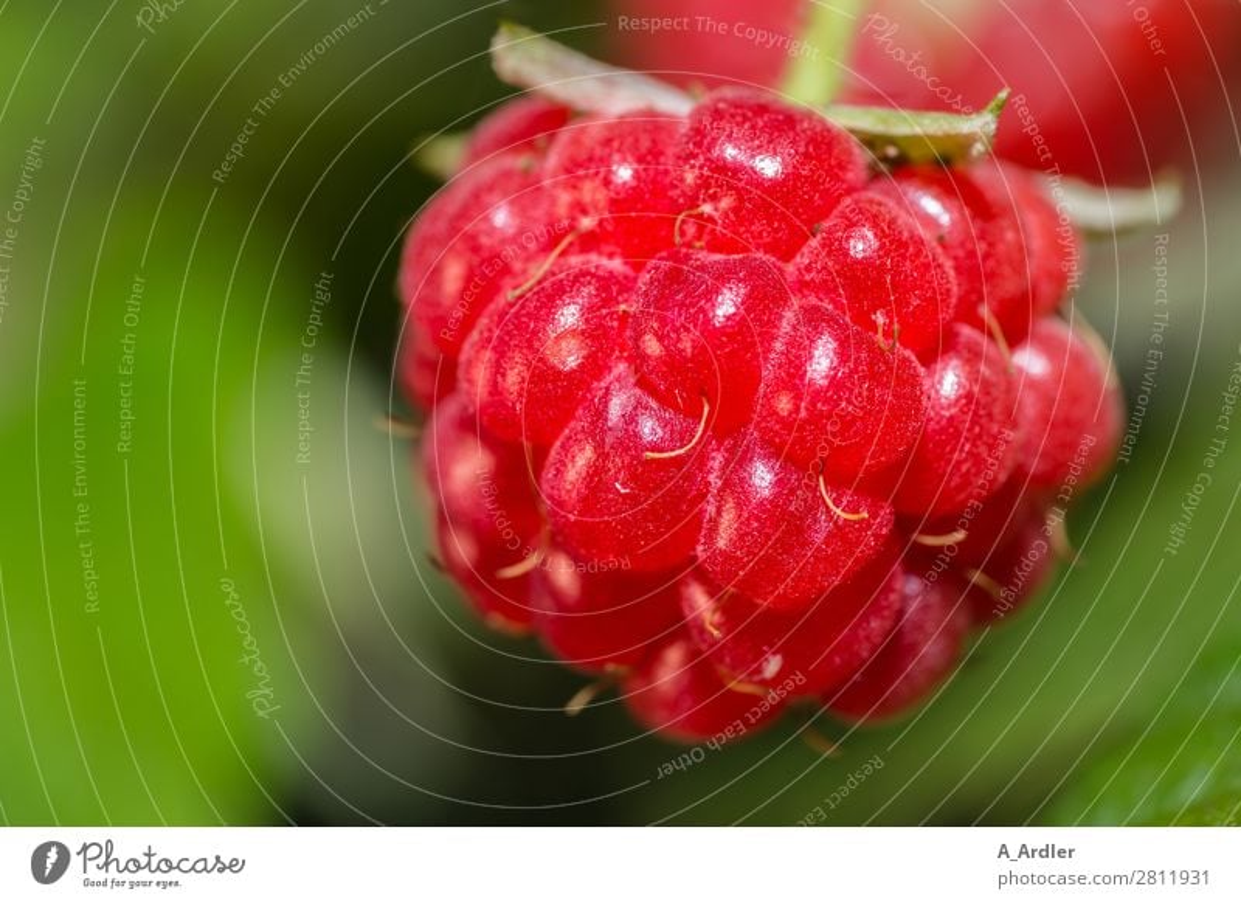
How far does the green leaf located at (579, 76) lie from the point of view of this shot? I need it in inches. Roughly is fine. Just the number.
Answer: 2
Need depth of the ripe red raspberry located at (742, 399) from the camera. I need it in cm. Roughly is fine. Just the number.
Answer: 5
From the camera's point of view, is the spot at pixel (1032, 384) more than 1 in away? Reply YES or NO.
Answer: YES.
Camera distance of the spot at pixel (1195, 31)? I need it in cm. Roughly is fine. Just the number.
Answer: 6
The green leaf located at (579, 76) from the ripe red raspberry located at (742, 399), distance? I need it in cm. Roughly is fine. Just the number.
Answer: 1
